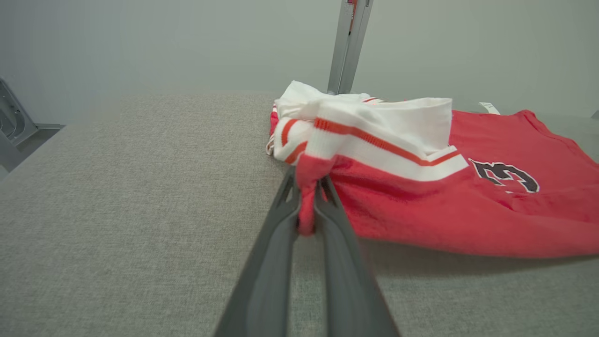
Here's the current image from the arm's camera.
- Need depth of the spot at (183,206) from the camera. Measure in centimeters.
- 18.5 centimeters
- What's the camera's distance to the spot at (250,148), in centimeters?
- 24.4 centimeters
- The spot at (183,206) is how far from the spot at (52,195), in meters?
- 0.122 meters
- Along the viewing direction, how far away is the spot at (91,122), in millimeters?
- 279 millimeters
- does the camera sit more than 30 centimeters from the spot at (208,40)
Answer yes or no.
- yes
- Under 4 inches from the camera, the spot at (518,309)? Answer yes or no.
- no
